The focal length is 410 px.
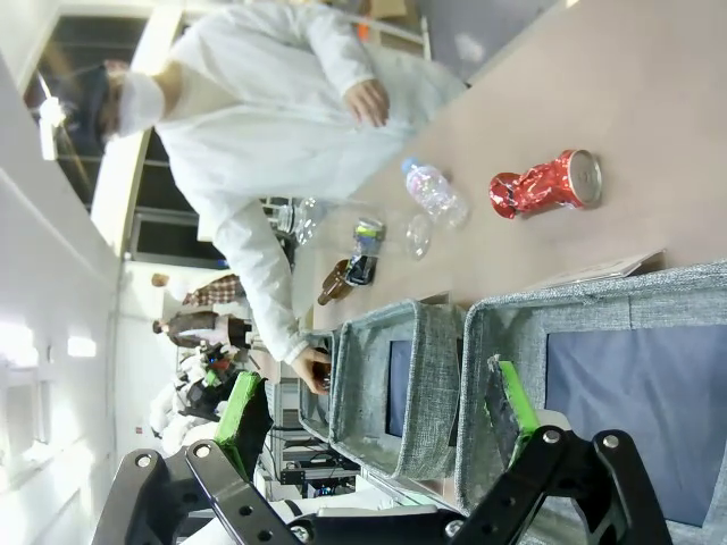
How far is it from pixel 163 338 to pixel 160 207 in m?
1.789

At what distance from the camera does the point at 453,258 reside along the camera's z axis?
0.576 meters

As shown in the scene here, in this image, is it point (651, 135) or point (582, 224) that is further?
point (582, 224)

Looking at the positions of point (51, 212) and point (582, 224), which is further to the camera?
point (51, 212)

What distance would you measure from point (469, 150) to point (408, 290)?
25.3cm

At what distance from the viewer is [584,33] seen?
0.351 metres

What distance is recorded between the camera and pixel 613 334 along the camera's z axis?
314mm

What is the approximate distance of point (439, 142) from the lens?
632mm

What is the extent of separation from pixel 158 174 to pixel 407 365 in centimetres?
562.0

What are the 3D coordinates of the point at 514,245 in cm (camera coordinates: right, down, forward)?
(17.4, -4.0, 46.0)

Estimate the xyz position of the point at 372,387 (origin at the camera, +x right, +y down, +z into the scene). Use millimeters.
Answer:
(14, 190, 716)

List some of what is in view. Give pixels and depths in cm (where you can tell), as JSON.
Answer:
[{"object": "Can basket", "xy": [591, 299]}, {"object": "red can", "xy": [545, 186], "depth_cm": 36.2}, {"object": "Pepsi can", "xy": [367, 253], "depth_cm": 81.6}]

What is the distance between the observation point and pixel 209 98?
717 millimetres

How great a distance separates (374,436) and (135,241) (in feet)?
17.539

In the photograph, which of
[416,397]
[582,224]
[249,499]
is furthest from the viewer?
[416,397]

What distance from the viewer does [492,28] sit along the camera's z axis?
6.000ft

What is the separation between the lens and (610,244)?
334mm

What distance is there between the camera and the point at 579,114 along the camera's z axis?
0.367 meters
